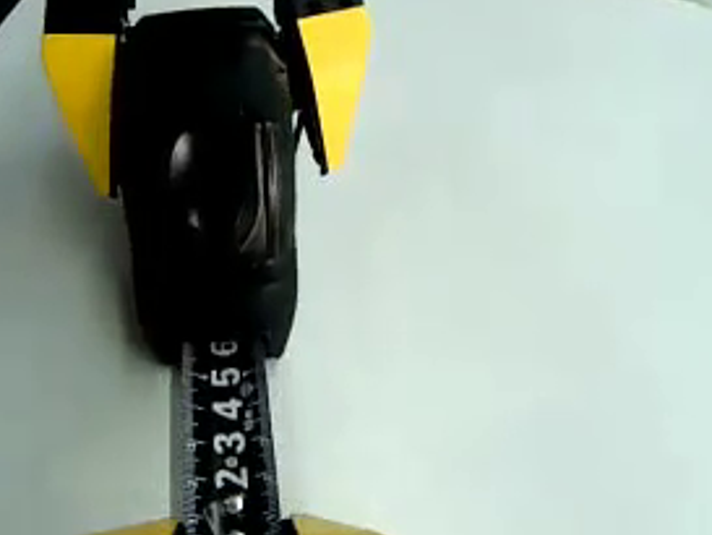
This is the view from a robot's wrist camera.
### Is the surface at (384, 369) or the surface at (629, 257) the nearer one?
The surface at (384, 369).

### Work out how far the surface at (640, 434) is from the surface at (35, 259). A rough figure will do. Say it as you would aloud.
Two hundred twenty-two millimetres.

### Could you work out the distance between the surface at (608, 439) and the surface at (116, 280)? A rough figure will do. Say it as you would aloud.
One hundred seventy-three millimetres.

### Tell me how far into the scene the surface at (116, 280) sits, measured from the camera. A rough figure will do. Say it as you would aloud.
One hundred seventy-seven millimetres.

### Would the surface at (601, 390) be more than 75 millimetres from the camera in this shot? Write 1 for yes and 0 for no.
1

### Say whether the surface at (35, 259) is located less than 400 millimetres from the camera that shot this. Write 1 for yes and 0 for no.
1

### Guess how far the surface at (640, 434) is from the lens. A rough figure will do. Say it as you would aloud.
One hundred sixty-one millimetres.

